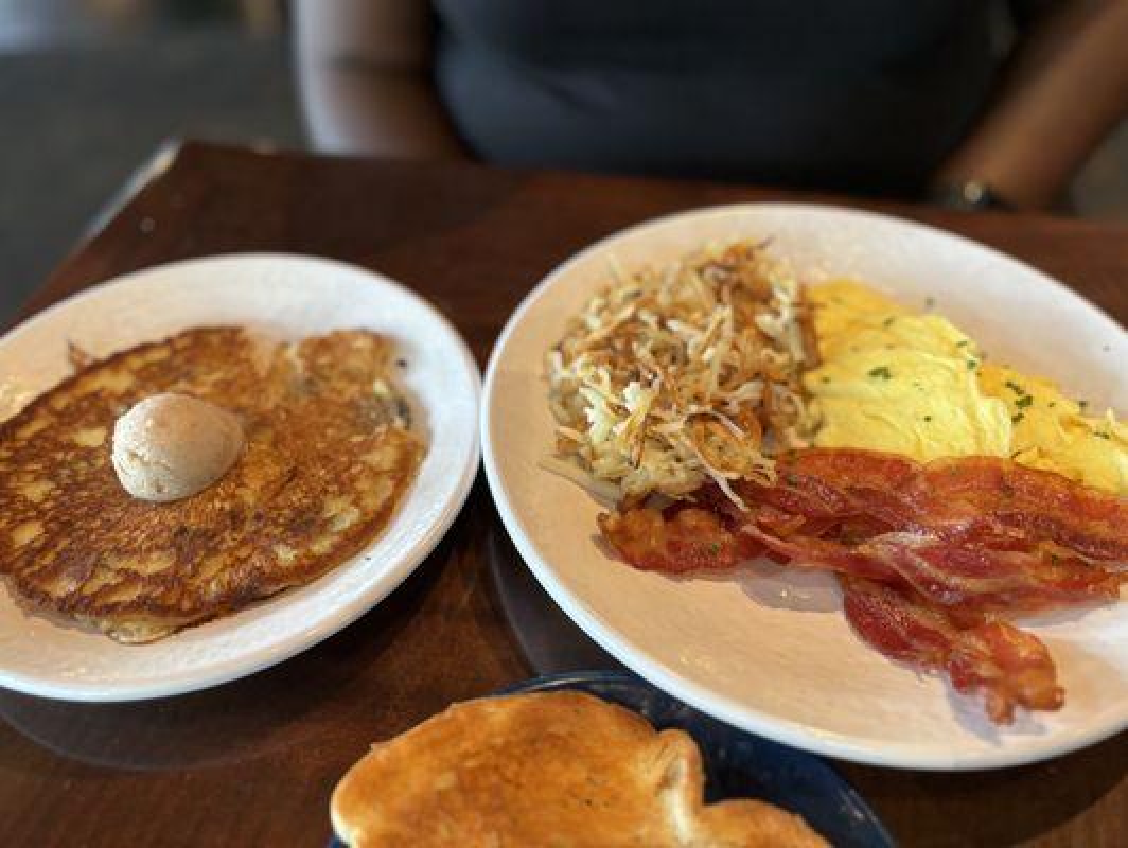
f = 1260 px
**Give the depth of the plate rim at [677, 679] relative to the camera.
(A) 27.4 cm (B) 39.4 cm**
(B) 39.4 cm

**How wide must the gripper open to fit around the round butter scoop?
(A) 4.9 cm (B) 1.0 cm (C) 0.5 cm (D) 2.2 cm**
(A) 4.9 cm

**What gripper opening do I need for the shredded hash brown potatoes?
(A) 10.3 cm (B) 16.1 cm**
(A) 10.3 cm

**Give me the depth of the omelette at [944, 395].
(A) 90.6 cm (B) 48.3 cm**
(B) 48.3 cm

